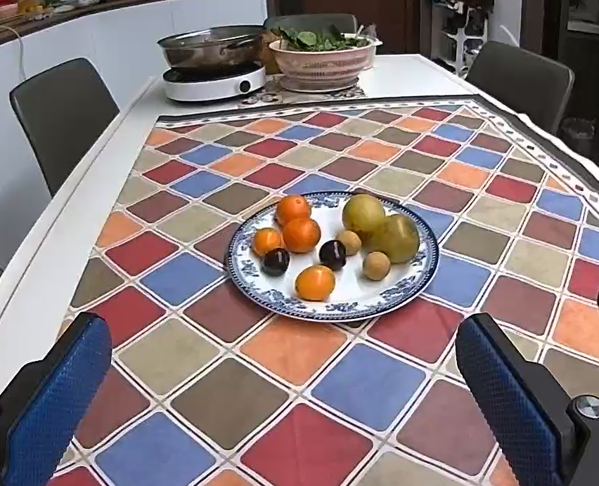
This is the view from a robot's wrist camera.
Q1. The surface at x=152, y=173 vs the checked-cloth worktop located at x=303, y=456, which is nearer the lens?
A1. It looks like the checked-cloth worktop located at x=303, y=456 is nearer.

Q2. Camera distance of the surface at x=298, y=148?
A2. The surface at x=298, y=148 sits about 68 cm away.

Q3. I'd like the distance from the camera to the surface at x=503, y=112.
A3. Somewhere near 80 cm.

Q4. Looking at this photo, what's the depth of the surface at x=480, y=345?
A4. I'd estimate 10 cm.

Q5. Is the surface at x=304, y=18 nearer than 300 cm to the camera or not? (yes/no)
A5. yes

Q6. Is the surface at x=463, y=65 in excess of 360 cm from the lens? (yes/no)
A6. no

